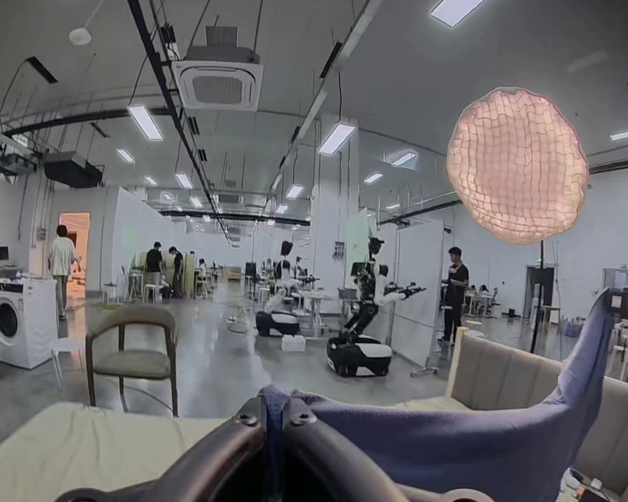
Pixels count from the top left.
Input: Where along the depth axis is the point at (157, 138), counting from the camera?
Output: ~13.9 feet
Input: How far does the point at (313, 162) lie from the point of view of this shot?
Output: ~24.0 feet
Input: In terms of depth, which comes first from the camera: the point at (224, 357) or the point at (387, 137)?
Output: the point at (224, 357)
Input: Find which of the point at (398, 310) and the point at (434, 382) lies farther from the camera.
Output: the point at (398, 310)
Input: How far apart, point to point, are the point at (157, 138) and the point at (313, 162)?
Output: ~13.8 feet
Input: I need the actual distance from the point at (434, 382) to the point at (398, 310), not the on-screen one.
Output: ~4.0 feet
